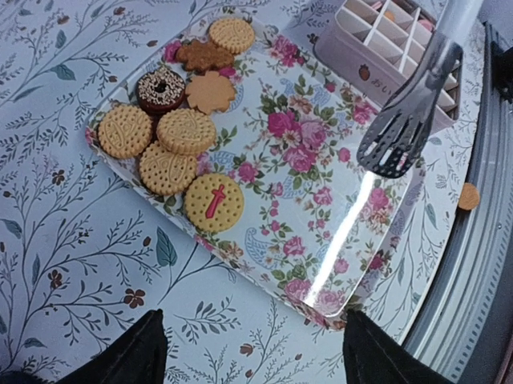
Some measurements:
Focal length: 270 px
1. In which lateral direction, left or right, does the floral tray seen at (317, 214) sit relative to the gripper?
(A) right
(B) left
(A) right
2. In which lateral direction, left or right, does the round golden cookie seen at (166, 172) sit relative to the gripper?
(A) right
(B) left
(B) left
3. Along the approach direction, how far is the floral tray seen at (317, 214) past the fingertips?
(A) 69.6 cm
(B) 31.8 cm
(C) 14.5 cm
(C) 14.5 cm
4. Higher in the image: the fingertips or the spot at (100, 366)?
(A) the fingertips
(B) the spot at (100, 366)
(A) the fingertips
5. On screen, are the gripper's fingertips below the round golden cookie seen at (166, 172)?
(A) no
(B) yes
(B) yes
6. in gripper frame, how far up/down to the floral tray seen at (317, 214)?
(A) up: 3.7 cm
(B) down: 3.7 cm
(B) down: 3.7 cm
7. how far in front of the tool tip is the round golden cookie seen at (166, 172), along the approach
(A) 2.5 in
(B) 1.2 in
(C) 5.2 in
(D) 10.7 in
(C) 5.2 in
